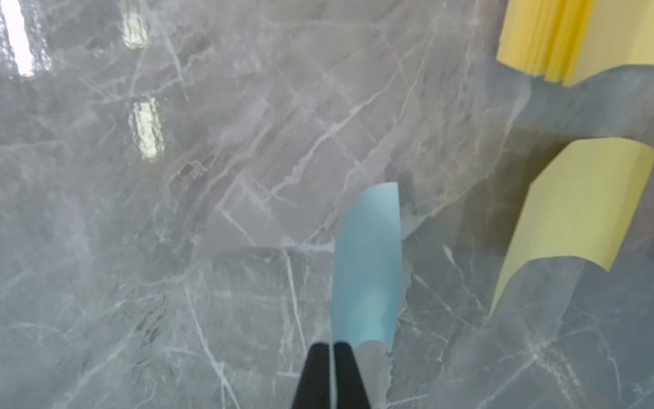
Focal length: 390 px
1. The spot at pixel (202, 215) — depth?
Around 137 millimetres.
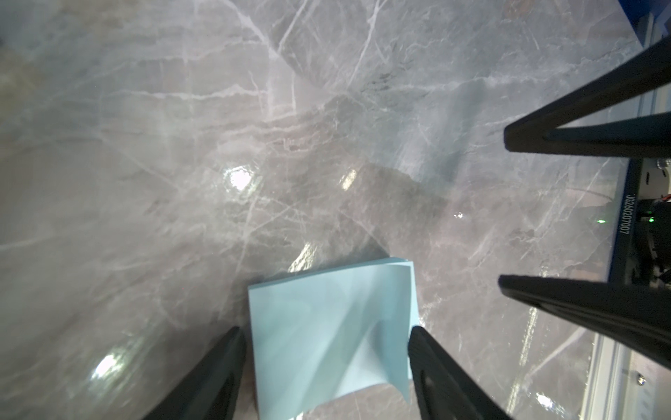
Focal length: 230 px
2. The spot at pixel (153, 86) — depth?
Around 94 millimetres.
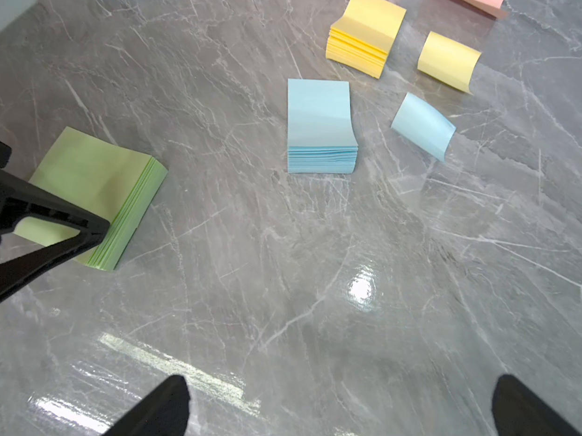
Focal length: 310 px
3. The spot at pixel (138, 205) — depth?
Around 243 millimetres.
